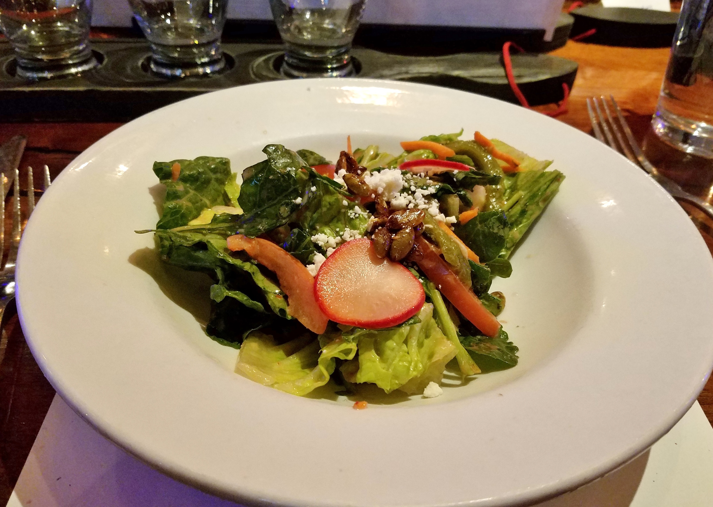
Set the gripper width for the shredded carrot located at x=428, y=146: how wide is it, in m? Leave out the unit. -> 0.004
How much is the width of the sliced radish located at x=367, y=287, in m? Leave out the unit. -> 0.039
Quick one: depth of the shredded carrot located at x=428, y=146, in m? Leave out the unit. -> 0.291
